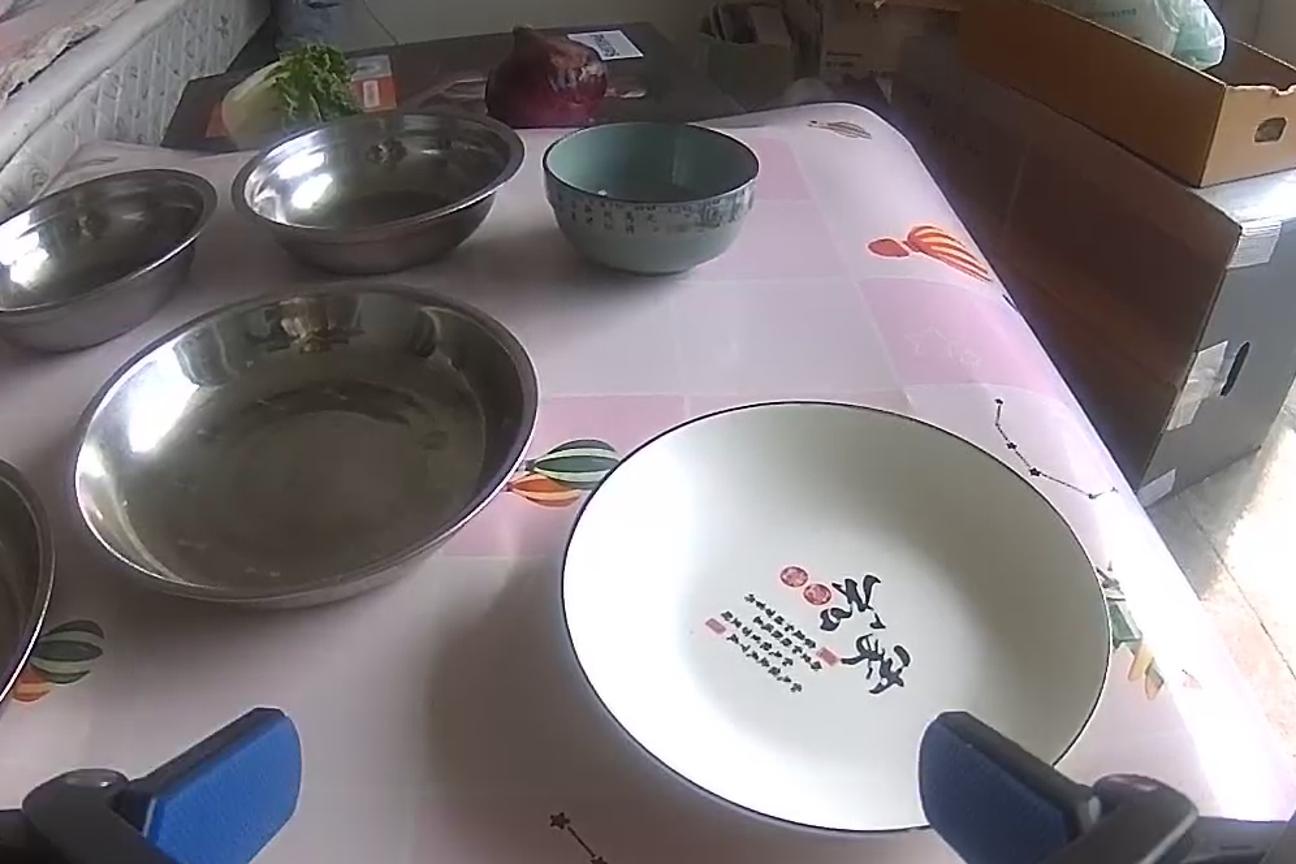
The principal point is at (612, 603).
### The camera defines the axes x right, y up, z backward. What's the position of the red onion relative to it in inches?
(-1.7, 13.1, -28.9)

